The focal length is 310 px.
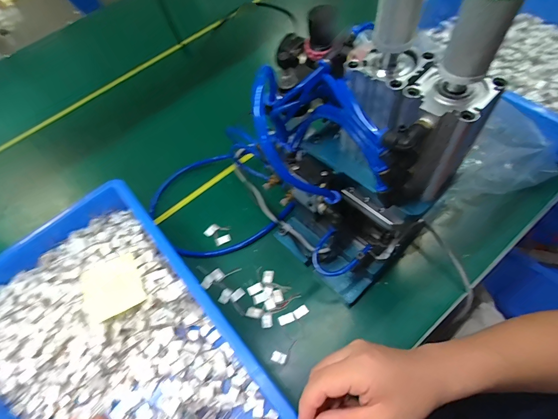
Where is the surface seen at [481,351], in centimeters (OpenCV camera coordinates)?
(20.6, 14.5, 32.9)

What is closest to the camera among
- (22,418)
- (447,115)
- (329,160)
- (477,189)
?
(447,115)

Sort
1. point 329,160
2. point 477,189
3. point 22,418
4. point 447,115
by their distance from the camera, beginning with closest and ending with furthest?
point 447,115
point 329,160
point 22,418
point 477,189

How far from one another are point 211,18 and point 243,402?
4.333 feet

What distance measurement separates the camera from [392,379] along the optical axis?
0.28 m

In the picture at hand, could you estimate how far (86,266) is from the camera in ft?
1.45

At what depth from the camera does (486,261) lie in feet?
1.43

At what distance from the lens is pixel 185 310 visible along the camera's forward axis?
42.4 centimetres

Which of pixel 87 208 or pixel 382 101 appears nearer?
pixel 382 101

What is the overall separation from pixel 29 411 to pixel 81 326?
4.39 inches

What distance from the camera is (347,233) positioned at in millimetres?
423

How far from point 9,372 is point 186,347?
226 millimetres

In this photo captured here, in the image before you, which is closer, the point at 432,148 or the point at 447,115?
the point at 447,115

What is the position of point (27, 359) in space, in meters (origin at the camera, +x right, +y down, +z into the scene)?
(-0.326, 0.194, 0.393)

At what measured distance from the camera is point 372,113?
0.888 ft

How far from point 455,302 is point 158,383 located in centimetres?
40.3

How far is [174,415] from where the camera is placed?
37.0cm

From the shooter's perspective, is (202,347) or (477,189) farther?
(477,189)

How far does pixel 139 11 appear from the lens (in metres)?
0.84

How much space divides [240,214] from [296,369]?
0.797ft

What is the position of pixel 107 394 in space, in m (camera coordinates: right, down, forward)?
(-0.217, 0.233, 0.387)

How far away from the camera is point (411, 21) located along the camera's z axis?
0.732 feet

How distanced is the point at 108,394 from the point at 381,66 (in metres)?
0.47
